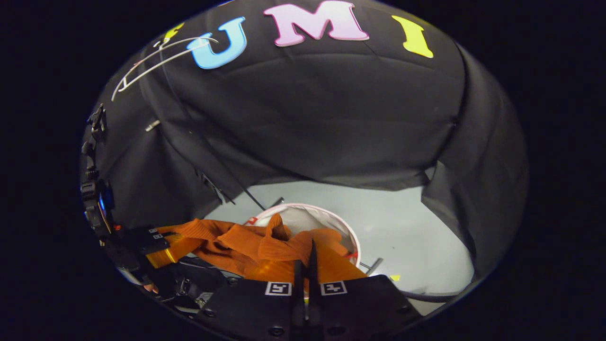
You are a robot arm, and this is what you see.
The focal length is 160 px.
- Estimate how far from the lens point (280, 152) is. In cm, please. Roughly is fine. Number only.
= 84
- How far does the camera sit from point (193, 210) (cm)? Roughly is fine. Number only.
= 110
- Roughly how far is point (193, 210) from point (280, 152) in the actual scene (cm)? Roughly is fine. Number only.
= 107
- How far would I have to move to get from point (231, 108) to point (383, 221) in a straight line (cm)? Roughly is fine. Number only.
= 122
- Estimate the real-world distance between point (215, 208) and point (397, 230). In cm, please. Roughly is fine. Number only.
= 154
